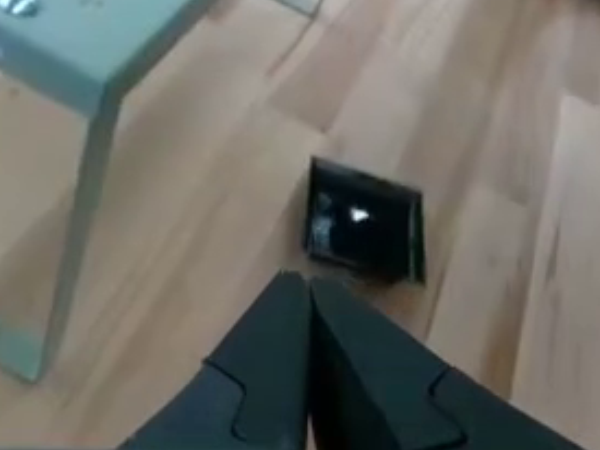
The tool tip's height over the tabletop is 0.165 meters.
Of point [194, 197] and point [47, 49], point [194, 197] is lower.
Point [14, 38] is 0.148 meters above the tabletop.
